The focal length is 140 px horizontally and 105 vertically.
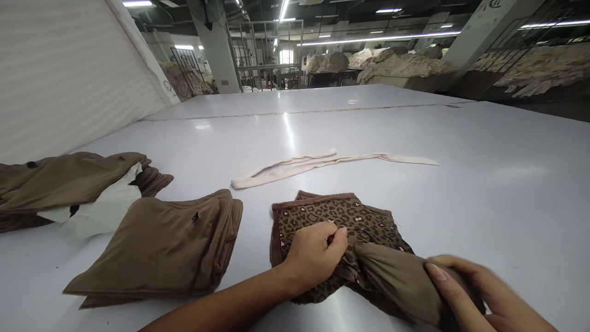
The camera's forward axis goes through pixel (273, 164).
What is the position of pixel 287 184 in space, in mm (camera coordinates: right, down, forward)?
(181, 334, 1818)

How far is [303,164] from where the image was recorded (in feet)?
1.609

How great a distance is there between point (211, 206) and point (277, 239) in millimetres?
157

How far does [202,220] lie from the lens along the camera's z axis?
0.930 feet

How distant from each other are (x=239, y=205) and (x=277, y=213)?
3.79 inches

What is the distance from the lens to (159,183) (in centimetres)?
44.4

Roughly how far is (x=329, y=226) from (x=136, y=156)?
1.654 feet

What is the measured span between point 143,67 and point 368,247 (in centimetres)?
183.2

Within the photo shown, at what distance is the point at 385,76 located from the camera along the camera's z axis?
10.751ft

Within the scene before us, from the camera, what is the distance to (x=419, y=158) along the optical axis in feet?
1.615

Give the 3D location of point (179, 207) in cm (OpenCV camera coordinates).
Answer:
(-22.3, 13.7, 34.4)

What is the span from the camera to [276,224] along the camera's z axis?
0.316 meters

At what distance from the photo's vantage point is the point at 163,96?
1.394m

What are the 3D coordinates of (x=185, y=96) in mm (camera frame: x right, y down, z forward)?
(-2190, -2261, 3598)

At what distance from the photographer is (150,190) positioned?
1.382 ft

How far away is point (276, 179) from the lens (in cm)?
44.9
